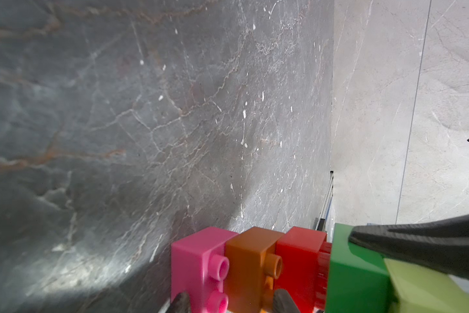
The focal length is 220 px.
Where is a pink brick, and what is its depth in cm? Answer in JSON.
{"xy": [201, 265], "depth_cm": 9.0}
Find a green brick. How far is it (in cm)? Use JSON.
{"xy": [358, 278], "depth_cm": 8.0}
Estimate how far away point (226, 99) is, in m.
0.131
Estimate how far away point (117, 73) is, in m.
0.072
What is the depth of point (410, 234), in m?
0.095
